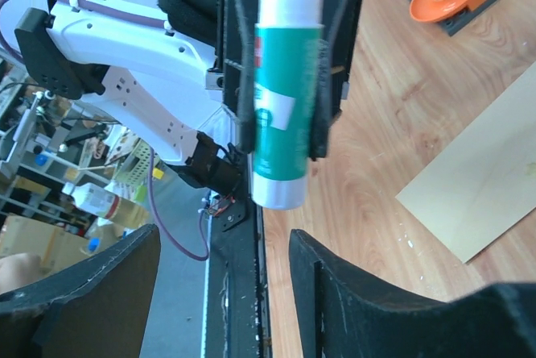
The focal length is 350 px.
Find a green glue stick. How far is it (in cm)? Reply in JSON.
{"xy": [289, 27], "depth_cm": 9.5}
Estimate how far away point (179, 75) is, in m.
0.33
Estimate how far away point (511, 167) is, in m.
0.32
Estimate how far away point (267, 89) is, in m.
0.10
